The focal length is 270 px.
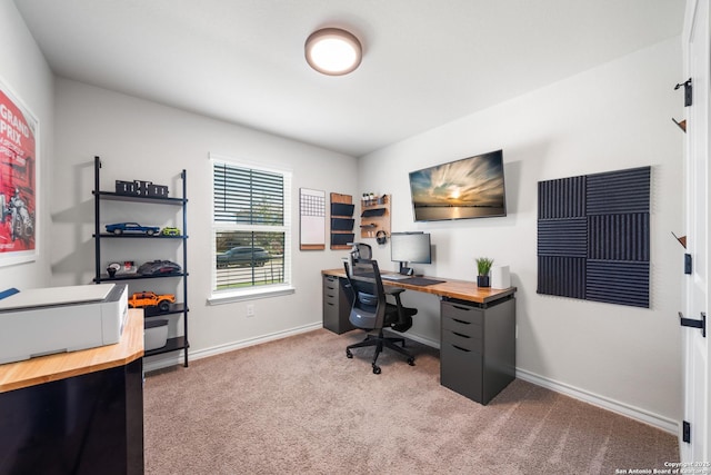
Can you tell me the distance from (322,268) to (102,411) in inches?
115

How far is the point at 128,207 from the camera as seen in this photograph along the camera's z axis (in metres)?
2.46

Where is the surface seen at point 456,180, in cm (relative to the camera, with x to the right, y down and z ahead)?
(105, -59, 282)

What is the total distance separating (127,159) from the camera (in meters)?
2.47

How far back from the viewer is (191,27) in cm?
167

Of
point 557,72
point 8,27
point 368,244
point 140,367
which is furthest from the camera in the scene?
point 368,244

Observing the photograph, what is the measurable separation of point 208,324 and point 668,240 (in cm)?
389

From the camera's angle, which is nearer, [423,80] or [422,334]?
[423,80]

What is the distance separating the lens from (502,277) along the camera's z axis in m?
2.37

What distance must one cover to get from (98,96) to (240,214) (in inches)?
61.0

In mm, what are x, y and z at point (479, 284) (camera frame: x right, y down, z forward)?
(1127, 425, 2461)

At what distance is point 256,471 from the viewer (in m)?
1.47

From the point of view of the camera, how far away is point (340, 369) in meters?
2.58

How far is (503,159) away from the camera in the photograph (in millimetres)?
2574

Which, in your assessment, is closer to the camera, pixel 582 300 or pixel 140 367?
pixel 140 367

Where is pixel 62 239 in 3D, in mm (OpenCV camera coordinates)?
(-2372, 18, 2191)

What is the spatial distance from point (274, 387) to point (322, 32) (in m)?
2.65

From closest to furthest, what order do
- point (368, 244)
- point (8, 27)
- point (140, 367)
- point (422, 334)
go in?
point (140, 367) → point (8, 27) → point (422, 334) → point (368, 244)

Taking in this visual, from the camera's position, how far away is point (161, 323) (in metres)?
2.45

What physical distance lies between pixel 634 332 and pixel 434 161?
2255 mm

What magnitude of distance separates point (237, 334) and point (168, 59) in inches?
104

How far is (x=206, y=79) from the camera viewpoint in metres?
2.21
